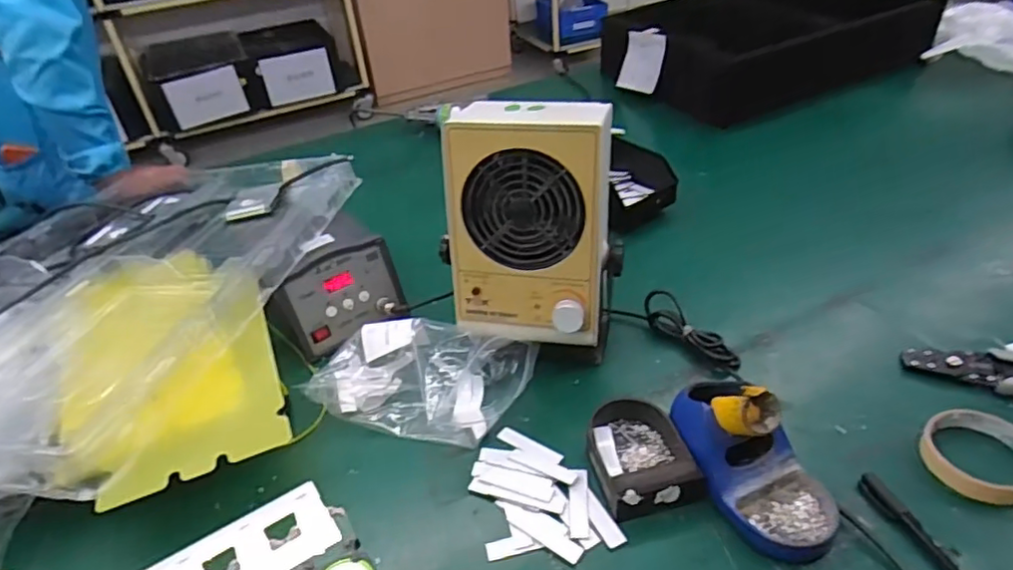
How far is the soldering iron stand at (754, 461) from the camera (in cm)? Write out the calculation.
Endpoints: (705, 381), (809, 563)
True span ~ 16.7 cm
Span in pixels = sqrt((809 - 705)**2 + (563 - 381)**2) = 210 px
Focal length ~ 620 px
Distance from the camera = focal length * true span / span in pixels = 620 * 16.7 / 210 = 49.3 cm
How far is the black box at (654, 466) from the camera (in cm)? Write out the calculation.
Endpoints: (617, 399), (660, 510)
True span ~ 10.2 cm
Span in pixels = sqrt((660 - 617)**2 + (510 - 399)**2) = 119 px
Distance from the camera = focal length * true span / span in pixels = 620 * 10.2 / 119 = 53.1 cm
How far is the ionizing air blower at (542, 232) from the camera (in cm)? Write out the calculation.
Endpoints: (576, 101), (578, 360)
True span ~ 25.2 cm
Span in pixels = sqrt((578 - 576)**2 + (360 - 101)**2) = 259 px
Distance from the camera = focal length * true span / span in pixels = 620 * 25.2 / 259 = 60.3 cm
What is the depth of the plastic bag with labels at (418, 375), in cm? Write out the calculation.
Endpoints: (301, 387), (537, 346)
True span ~ 23.5 cm
Span in pixels = sqrt((537 - 301)**2 + (387 - 346)**2) = 240 px
Distance from the camera = focal length * true span / span in pixels = 620 * 23.5 / 240 = 60.7 cm
